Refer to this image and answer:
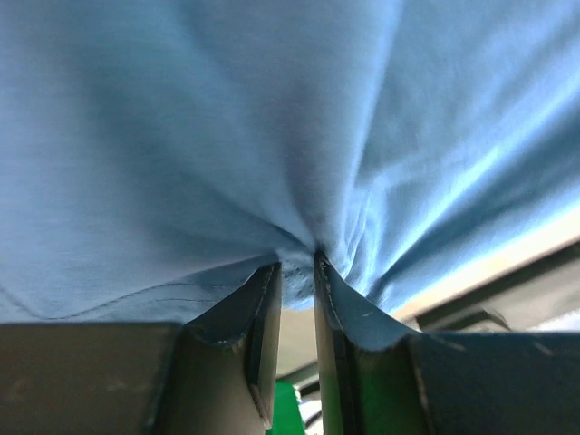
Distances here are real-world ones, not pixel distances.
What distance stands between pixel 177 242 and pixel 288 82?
7.5 cm

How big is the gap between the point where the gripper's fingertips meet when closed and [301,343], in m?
0.13

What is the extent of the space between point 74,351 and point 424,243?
16.5 cm

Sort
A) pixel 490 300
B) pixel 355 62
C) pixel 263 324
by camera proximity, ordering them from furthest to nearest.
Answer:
pixel 490 300 → pixel 355 62 → pixel 263 324

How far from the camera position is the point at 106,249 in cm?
13.3

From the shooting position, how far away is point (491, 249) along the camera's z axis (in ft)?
0.59

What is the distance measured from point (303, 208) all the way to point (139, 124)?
0.06 m

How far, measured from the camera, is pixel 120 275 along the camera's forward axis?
0.14 metres

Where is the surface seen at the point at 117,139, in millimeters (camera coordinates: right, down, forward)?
(-53, -24, 105)

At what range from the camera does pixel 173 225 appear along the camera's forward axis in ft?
0.43

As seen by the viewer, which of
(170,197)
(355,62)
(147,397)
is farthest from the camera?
(170,197)

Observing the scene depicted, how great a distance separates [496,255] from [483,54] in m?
0.13

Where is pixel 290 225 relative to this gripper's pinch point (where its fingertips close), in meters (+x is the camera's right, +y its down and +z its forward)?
(-0.003, -0.016, -0.009)

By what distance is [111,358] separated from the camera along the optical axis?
1.28 inches

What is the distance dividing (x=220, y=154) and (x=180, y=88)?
0.95 inches

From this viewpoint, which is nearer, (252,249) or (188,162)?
(188,162)

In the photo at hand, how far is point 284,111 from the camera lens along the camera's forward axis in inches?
4.19

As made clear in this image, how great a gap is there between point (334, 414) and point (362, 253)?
10.0 centimetres

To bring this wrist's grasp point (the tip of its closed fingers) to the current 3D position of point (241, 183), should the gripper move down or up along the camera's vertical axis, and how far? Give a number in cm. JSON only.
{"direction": "up", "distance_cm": 3.1}

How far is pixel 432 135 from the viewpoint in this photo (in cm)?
13.0

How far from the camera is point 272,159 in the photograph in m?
0.12

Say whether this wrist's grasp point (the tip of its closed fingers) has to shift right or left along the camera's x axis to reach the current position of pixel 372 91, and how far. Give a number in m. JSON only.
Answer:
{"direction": "right", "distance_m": 0.023}

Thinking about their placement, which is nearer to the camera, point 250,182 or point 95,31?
point 95,31

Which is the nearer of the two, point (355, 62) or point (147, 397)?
point (147, 397)

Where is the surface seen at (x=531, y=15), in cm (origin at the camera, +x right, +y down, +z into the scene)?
(7.2, -6.1, 10.6)

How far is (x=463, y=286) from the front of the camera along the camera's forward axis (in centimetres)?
23.4

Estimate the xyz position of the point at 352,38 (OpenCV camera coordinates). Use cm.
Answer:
(1.5, -4.8, 9.3)
